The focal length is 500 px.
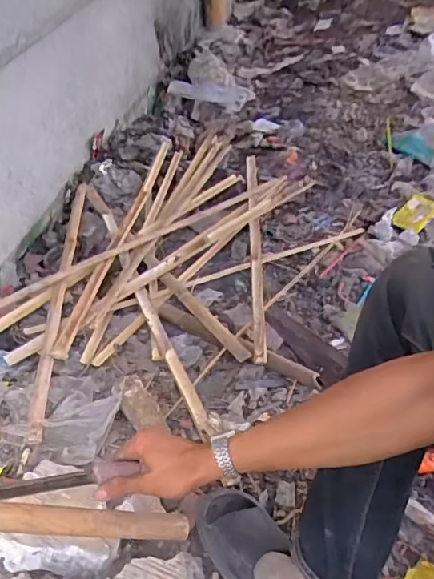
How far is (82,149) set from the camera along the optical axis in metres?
1.61

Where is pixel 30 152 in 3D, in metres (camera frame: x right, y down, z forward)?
(-0.511, -0.367, 1.388)

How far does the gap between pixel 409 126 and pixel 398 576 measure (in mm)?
1473

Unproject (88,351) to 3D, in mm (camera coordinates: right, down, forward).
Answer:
(-289, 140, 1086)

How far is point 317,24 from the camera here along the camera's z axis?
253.1 centimetres

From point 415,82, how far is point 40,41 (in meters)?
1.32

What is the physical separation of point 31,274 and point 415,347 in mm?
1038

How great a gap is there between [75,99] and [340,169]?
0.82m

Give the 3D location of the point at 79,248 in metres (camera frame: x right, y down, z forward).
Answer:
(-0.395, -0.112, 1.428)

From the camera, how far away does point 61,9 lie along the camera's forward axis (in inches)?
55.60

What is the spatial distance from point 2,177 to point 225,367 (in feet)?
2.57

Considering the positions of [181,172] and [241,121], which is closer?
[181,172]

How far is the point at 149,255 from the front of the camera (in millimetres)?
1287

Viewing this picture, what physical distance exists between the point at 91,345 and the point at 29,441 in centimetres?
26.2

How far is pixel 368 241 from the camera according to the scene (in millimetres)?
1325

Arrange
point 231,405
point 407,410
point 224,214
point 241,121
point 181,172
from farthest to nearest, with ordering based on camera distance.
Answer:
point 241,121 → point 181,172 → point 224,214 → point 231,405 → point 407,410

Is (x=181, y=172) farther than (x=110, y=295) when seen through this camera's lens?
Yes

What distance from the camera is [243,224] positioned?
4.385 ft

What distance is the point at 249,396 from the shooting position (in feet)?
3.11

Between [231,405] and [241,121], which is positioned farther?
[241,121]

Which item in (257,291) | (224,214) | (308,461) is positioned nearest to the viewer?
(308,461)

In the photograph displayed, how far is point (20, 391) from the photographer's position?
1.04 meters

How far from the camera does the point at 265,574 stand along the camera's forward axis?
629mm
